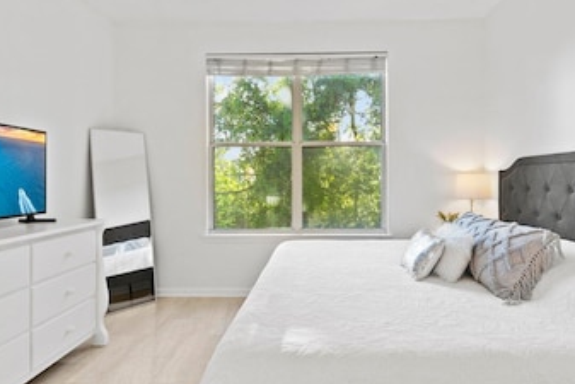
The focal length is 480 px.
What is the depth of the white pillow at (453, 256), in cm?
219.3
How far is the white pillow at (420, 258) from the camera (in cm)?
224.4
